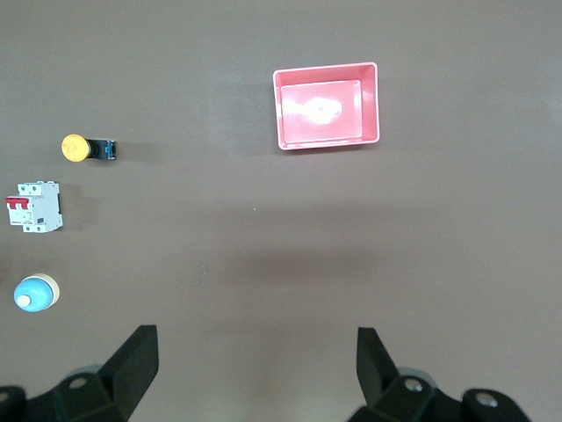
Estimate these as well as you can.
### pos of the yellow button relative to cam, x right, y down, z forward, in m
[-0.295, -0.092, 0.478]

